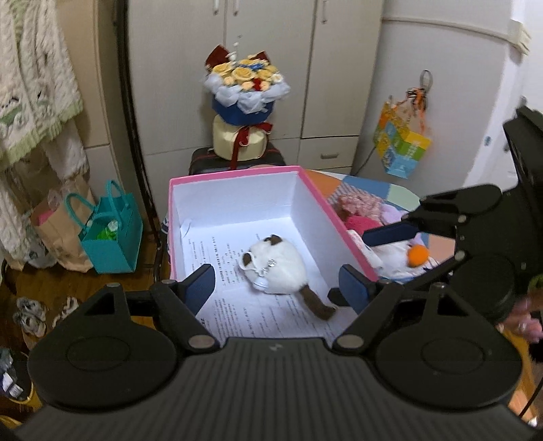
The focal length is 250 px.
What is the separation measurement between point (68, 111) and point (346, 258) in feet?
3.26

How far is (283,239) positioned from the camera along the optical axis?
0.34 meters

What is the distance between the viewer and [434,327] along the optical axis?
0.06 m

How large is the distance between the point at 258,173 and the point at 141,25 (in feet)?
2.46

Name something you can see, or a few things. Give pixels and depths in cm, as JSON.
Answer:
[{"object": "orange ball", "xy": [418, 254], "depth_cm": 37.8}, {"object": "flower bouquet", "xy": [245, 84], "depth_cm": 64.8}, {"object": "white round plush cat", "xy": [277, 267], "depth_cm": 30.1}, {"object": "pink box", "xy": [234, 173], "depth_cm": 36.8}]

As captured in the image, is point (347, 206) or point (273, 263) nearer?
point (273, 263)

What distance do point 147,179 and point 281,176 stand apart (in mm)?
839

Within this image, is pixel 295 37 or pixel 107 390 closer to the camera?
pixel 107 390

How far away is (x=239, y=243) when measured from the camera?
404 millimetres

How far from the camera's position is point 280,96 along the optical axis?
719 mm

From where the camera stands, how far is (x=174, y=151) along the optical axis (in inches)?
37.91

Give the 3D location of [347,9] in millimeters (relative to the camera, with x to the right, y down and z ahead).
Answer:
(304, -828, 774)

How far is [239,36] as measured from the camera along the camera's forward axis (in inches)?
29.80

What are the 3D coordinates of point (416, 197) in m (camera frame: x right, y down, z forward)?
(0.372, -0.032, 0.590)

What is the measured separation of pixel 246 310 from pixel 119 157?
104.8cm

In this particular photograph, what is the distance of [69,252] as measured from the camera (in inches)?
29.76

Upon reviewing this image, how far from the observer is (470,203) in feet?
0.49

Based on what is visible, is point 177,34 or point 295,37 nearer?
point 177,34
